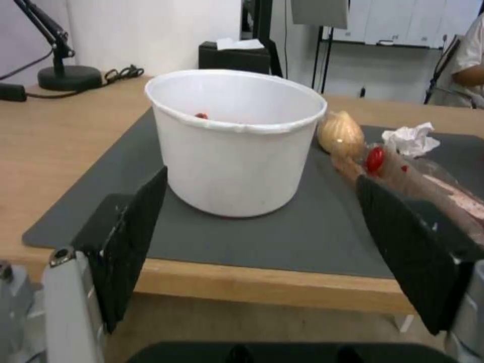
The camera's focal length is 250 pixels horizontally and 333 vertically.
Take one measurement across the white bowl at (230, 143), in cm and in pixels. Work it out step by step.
Actual size ≈ 17.2 cm
Edge pixels: (158, 134), (307, 153)
Size in the image = √((307 − 158)² + (153 − 134)²) = 150 px
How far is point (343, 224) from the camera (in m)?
0.289
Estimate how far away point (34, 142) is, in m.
0.395
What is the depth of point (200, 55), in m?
0.690
